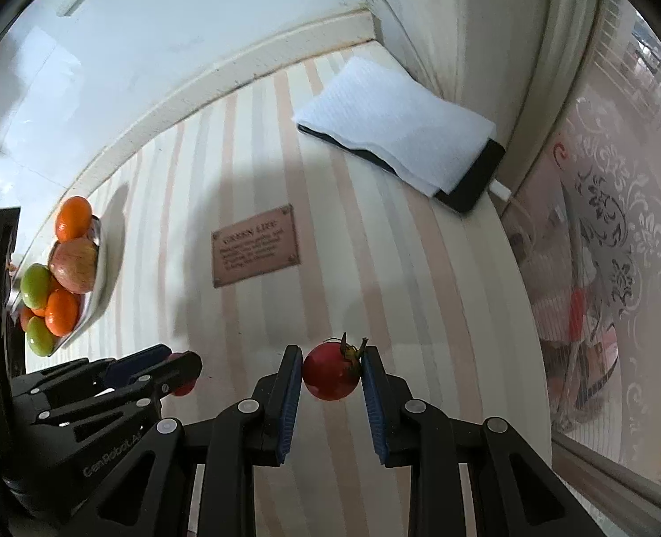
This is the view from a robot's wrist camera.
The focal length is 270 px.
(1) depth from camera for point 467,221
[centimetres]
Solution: 16.1 centimetres
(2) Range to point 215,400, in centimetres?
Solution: 17.2 centimetres
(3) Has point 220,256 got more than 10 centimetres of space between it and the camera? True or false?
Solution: true
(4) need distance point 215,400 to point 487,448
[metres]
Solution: 0.181 metres
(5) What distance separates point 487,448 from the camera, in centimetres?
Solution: 5.3 centimetres
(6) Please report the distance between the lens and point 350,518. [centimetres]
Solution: 12.4 centimetres
